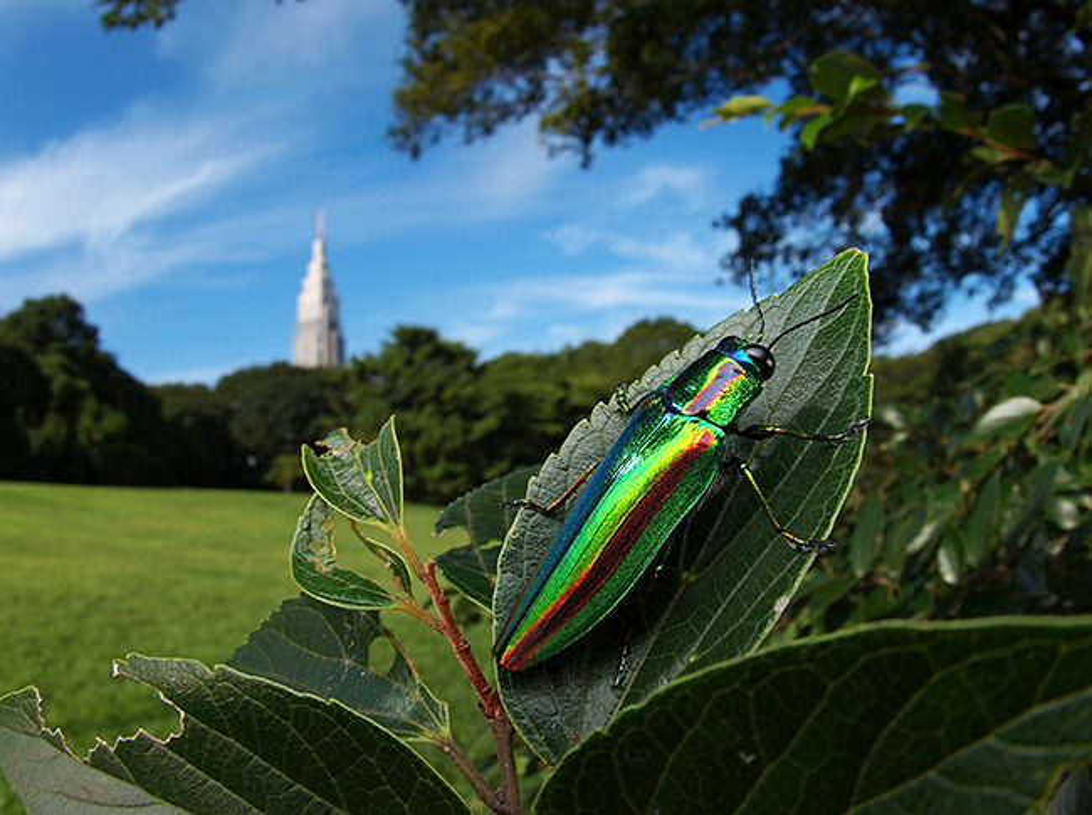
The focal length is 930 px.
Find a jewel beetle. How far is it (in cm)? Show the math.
Position in the image: (647, 494)
Opposite edges: (499, 662), (852, 296)
Apparent size = sqrt((852 - 499)^2 + (662 - 296)^2) = 508 px
Real size ≈ 4.7 cm
Depth = focal length * real size / apparent size = 930 * 4.7 / 508 = 8.6 cm
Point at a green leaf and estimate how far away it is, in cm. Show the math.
Position in the image: (721, 533)
Opposite edges: (535, 750), (867, 291)
Apparent size = sqrt((867 - 535)^2 + (750 - 291)^2) = 566 px
Real size ≈ 4.9 cm
Depth = focal length * real size / apparent size = 930 * 4.9 / 566 = 8.1 cm
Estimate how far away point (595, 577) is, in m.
0.08
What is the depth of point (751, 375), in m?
0.09
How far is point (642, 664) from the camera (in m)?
0.08
